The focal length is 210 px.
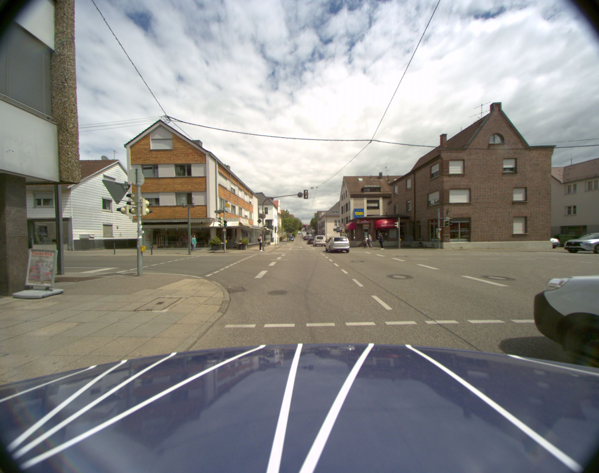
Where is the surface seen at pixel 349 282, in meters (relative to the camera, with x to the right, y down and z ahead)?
(1.70, 1.53, 7.40)

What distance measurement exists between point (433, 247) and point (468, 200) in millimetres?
5613

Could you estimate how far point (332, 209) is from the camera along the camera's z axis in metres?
66.9

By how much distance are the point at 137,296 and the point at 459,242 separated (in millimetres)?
25803

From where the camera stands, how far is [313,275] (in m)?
8.75

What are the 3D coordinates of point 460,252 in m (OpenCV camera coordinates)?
(14.36, 1.21, 18.93)

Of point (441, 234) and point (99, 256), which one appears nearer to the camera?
point (99, 256)

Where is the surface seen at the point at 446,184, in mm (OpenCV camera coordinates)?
(14623, -5463, 21108)

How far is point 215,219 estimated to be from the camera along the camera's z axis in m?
21.5

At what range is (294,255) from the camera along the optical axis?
17.6m

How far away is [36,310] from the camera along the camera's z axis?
182 inches

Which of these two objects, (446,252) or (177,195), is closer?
(446,252)

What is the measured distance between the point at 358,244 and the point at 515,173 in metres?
17.5

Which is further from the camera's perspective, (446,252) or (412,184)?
(412,184)

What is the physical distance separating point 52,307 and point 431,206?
1099 inches

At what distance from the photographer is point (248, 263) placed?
41.1ft

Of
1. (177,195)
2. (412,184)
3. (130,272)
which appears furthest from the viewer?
(412,184)

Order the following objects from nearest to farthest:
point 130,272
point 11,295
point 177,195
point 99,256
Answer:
point 11,295 → point 130,272 → point 99,256 → point 177,195

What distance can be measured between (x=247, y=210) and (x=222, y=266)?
83.7ft

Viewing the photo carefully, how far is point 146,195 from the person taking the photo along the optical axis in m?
20.6

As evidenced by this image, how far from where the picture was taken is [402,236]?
27.1m

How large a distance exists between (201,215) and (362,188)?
34.2 m

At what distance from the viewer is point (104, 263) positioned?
12.5 meters
